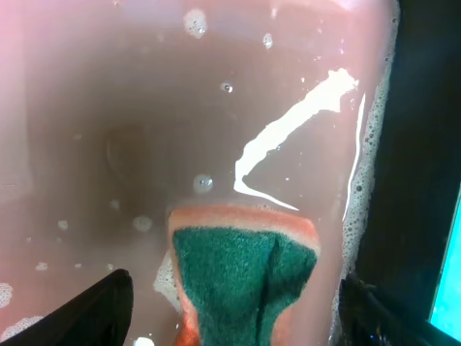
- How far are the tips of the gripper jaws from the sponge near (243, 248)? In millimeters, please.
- Around 12 mm, I'd say.
